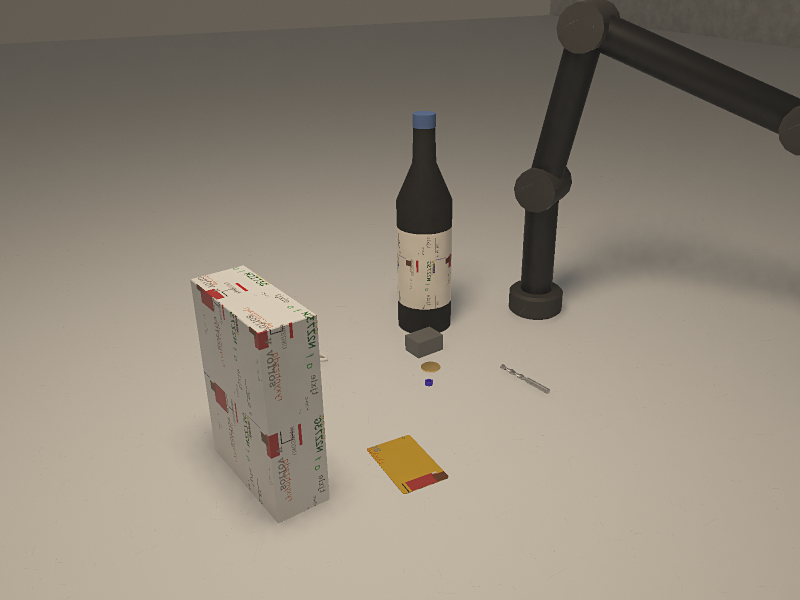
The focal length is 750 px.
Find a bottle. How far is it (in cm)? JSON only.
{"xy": [424, 236], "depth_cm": 99.0}
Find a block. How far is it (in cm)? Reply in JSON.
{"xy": [424, 342], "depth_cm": 98.9}
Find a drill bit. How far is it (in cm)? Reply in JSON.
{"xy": [527, 379], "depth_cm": 93.0}
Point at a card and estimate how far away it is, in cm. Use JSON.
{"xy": [407, 464], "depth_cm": 79.0}
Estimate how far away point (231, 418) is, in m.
0.741
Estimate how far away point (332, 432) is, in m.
0.845
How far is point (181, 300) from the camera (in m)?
1.169
